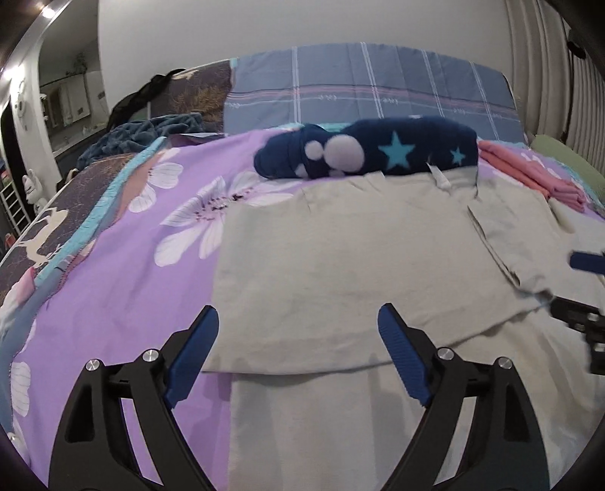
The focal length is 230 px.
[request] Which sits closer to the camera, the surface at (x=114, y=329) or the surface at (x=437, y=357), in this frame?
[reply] The surface at (x=437, y=357) is nearer.
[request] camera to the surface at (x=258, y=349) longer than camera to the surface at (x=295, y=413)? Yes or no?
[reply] yes
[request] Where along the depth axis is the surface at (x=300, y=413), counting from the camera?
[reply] It's roughly 10.5 cm from the lens.
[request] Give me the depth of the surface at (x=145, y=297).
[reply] Looks like 19.7 cm.
